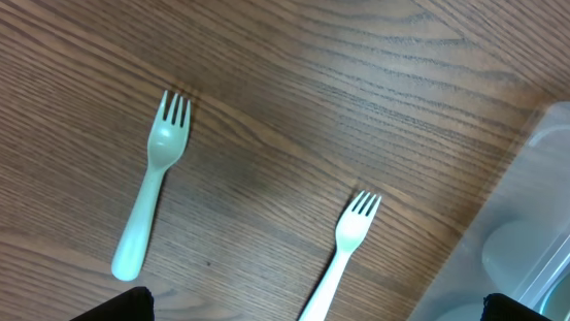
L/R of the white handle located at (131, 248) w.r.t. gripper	left
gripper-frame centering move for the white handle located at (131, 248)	left: 146 mm / down: 85 mm
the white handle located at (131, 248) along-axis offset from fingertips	140 mm
